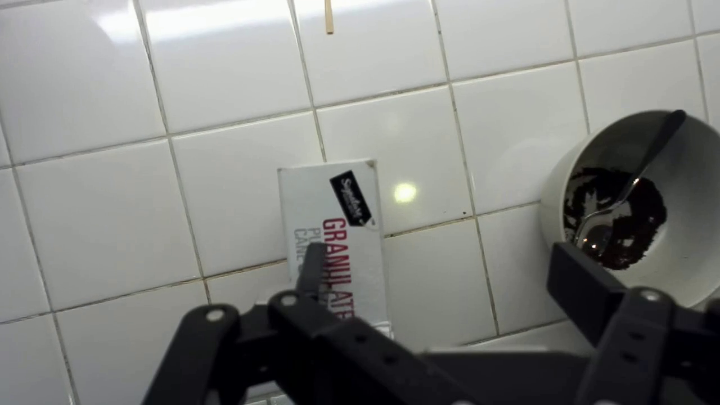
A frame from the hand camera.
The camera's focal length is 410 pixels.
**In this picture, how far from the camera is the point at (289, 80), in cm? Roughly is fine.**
The point at (289, 80) sits about 32 centimeters away.

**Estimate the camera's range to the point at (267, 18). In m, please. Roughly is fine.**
I'd estimate 0.32 meters.

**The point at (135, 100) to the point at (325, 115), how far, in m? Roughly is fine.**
My estimate is 0.14 meters.

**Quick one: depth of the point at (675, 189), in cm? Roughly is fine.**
Around 33 centimeters.

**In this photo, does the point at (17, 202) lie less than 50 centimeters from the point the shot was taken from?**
Yes

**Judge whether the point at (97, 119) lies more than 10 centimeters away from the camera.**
Yes

